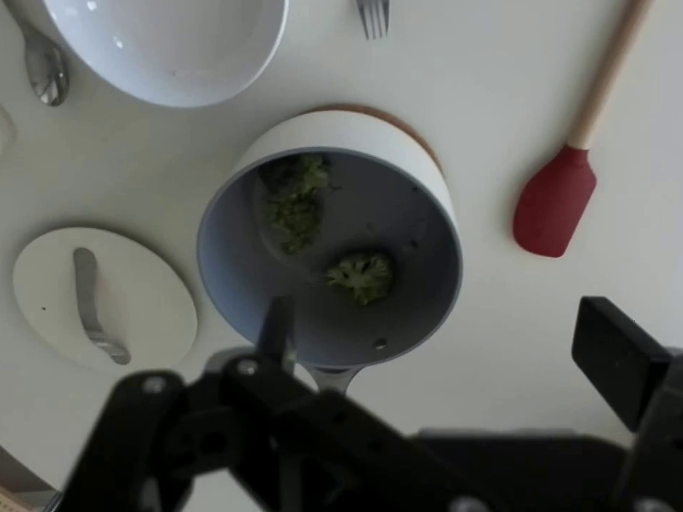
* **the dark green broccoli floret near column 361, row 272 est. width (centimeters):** 6.4
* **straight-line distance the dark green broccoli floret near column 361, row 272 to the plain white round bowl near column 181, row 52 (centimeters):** 24.4
